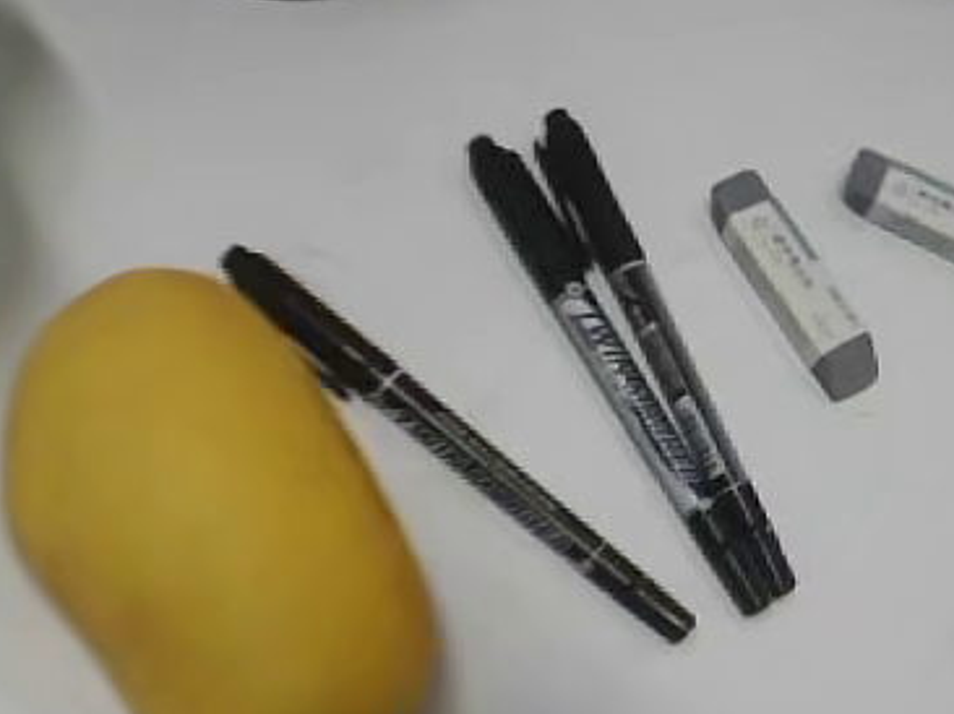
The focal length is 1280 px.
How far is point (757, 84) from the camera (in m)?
0.359
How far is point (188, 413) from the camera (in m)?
0.234
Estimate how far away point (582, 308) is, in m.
0.313
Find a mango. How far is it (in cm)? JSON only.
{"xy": [215, 585], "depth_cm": 22.6}
